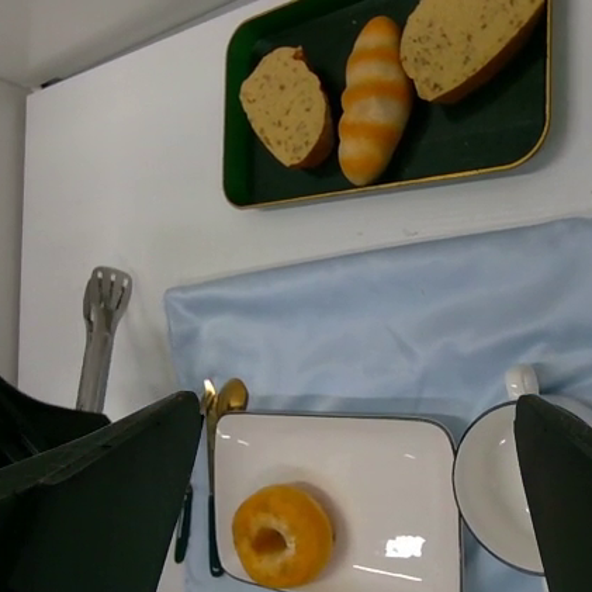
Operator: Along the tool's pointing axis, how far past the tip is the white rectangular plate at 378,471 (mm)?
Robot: 117
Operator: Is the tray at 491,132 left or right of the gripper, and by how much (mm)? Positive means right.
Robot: +88
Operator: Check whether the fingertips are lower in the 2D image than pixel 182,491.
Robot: No.
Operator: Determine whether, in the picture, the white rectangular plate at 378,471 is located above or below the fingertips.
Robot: Below.
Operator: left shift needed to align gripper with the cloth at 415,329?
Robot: No.
